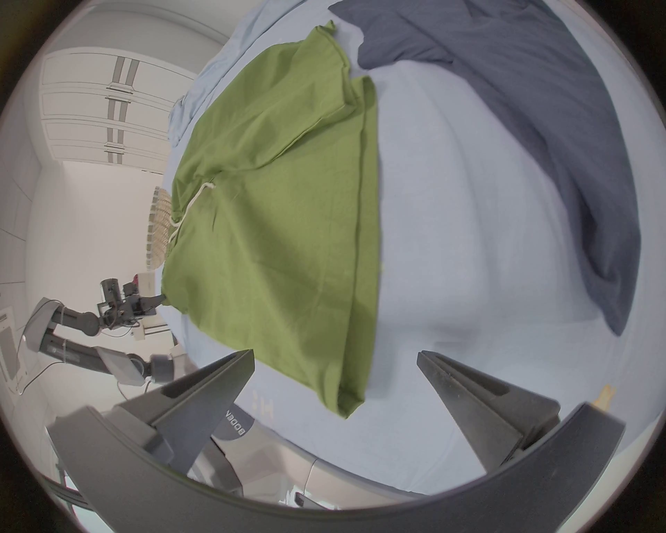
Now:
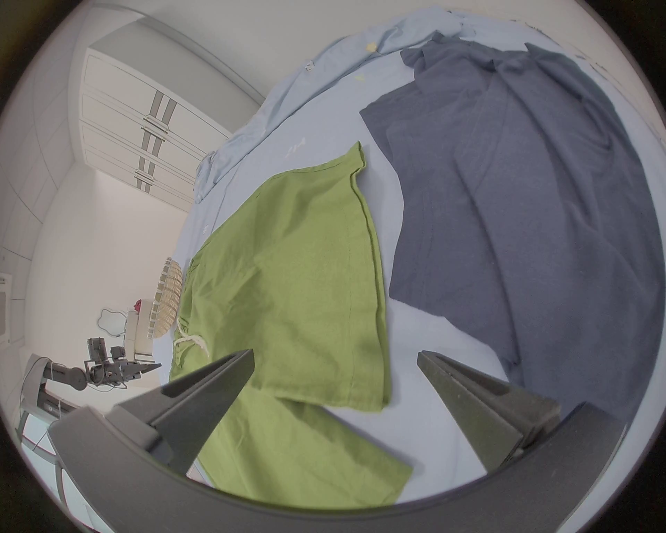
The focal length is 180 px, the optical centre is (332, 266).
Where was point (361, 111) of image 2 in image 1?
[329, 7]
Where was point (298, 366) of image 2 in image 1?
[291, 129]
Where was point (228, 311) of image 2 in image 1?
[224, 138]
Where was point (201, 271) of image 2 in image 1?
[193, 147]
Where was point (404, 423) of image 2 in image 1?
[390, 120]
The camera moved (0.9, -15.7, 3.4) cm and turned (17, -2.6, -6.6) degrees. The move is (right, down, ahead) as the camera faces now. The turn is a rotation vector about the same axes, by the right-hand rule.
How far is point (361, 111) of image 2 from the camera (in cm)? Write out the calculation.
Same point in image 1: (329, 7)
Lens distortion: too large to triangulate
Estimated depth ~ 20.8 cm
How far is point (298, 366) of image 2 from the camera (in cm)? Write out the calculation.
Same point in image 1: (291, 129)
Lens distortion: too large to triangulate
Estimated depth ~ 12.9 cm
